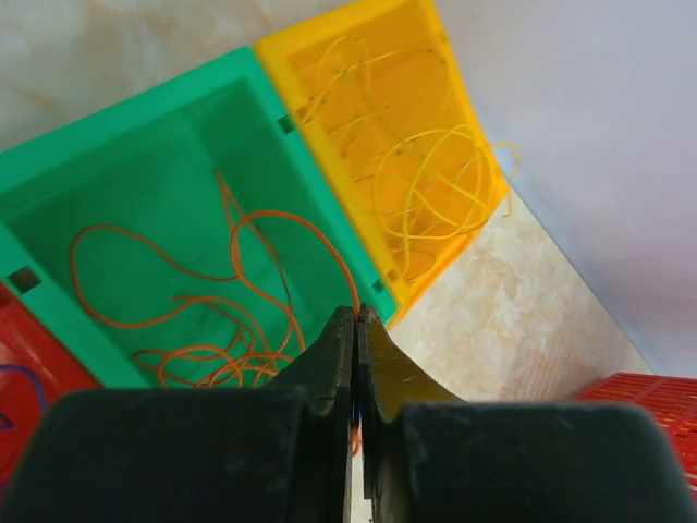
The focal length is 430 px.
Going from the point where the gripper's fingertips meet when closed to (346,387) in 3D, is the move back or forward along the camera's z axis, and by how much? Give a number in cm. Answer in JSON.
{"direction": "back", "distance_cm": 6.9}

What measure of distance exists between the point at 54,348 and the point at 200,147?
13.4cm

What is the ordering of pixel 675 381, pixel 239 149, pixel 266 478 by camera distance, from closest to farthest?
1. pixel 266 478
2. pixel 239 149
3. pixel 675 381

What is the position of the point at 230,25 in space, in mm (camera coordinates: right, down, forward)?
(-73, -139, 248)

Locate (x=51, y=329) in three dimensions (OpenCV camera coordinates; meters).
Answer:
(-0.097, 0.022, 0.136)

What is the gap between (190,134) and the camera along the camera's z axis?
23.0 centimetres

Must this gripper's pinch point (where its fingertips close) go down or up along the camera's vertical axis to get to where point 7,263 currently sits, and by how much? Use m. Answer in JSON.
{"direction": "up", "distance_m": 0.019}

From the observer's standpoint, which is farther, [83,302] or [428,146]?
[428,146]

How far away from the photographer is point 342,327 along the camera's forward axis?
0.393ft

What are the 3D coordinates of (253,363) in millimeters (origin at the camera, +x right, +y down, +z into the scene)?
(-61, 61, 257)

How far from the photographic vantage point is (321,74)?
0.217m

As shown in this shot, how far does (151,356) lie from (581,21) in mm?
330

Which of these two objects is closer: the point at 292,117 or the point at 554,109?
the point at 292,117

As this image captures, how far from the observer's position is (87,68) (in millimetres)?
206

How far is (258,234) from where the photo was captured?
257 millimetres

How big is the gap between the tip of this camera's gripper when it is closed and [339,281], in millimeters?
82

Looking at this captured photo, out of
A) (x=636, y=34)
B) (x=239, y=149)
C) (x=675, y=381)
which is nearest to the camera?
(x=239, y=149)

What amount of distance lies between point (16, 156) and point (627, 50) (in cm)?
33.4

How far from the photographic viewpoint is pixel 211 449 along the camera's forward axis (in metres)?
0.031

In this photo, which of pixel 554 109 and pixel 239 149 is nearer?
pixel 239 149

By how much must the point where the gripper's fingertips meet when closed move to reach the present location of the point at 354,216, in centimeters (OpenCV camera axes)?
(-0.1, -4.2, 5.9)

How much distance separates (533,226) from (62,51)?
409 mm

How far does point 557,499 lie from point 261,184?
0.207 m

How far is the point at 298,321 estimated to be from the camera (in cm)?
27.3

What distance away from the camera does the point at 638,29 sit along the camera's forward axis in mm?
261

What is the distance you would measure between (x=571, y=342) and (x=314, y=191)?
419 millimetres

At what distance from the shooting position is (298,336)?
0.890ft
